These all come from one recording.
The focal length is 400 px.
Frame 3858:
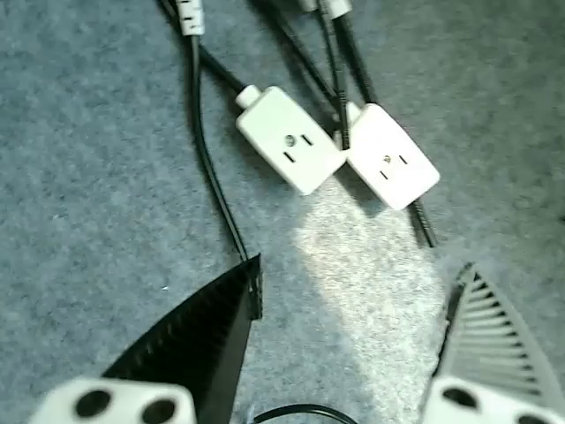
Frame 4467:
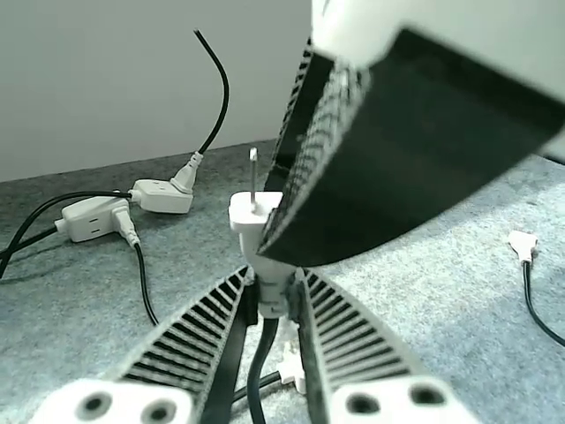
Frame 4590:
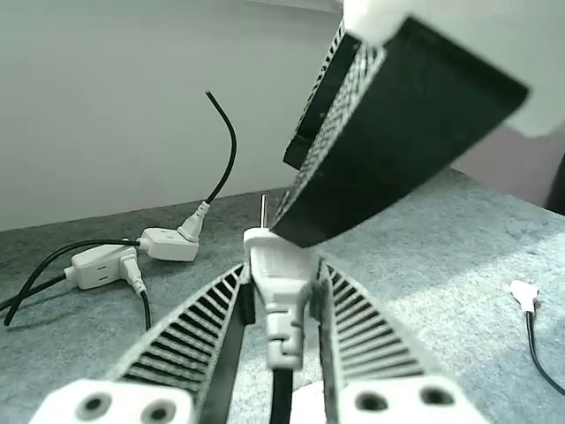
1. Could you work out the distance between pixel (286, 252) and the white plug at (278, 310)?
approx. 0.8 inches
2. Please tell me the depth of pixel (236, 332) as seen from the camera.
approx. 4.3 inches
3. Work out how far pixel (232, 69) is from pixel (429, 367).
approx. 17.6 inches
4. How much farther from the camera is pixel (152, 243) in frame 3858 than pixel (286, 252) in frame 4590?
3.6 inches
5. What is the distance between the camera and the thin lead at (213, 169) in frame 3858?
approx. 8.4 inches
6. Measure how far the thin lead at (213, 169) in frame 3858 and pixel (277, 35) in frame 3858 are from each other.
approx. 2.9 inches
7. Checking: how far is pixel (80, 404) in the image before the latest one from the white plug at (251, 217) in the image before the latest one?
approx. 2.2 inches
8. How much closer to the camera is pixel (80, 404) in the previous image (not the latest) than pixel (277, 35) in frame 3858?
5.0 inches
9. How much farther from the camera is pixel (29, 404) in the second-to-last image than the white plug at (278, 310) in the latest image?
3.9 inches
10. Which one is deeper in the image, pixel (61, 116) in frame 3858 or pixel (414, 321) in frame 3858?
pixel (414, 321) in frame 3858
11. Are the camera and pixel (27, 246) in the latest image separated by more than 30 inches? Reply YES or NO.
NO
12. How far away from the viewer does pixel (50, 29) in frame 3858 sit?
approx. 7.5 inches
